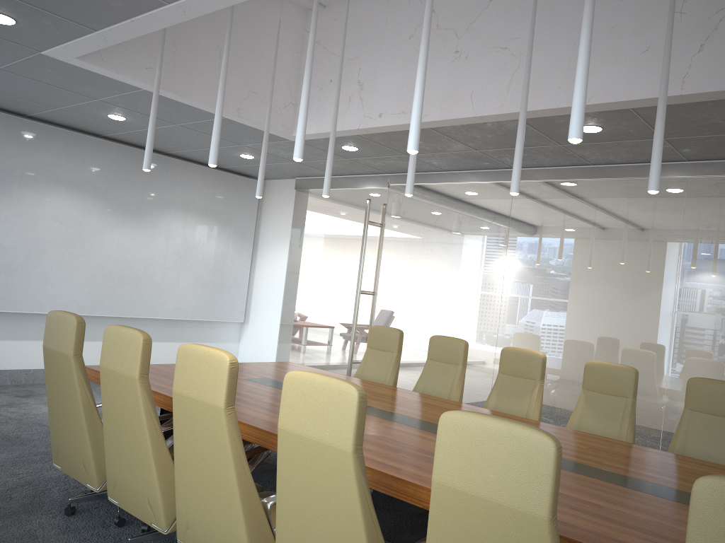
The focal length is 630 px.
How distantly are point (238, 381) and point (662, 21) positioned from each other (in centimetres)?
440

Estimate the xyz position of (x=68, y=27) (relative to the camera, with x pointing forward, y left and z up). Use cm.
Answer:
(477, 223, 186)

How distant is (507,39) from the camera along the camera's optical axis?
224 inches

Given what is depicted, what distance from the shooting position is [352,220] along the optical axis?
378 inches

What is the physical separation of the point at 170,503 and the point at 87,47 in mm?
3722

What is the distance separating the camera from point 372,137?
7119 millimetres

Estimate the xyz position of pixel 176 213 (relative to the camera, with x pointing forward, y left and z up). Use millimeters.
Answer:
(9730, 2880, 905)

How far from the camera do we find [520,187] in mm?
7843

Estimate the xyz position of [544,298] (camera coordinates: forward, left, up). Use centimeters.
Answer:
(750, -217, -33)

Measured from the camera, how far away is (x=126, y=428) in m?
3.63

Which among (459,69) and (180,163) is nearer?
(459,69)

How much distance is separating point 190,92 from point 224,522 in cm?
459

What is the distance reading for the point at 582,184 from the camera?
7334 mm

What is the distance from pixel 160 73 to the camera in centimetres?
574

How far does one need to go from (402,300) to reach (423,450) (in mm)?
5287

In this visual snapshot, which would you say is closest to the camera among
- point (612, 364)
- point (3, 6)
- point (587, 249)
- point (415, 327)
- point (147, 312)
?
point (3, 6)

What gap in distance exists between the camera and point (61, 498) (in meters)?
4.61

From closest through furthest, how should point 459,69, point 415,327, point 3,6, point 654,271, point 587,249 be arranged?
point 3,6 → point 459,69 → point 654,271 → point 587,249 → point 415,327

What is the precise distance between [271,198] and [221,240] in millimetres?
1192

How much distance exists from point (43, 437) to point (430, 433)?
409 centimetres

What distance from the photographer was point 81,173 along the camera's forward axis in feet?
28.1

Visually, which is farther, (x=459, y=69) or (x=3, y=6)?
(x=459, y=69)

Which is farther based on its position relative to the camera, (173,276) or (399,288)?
(173,276)
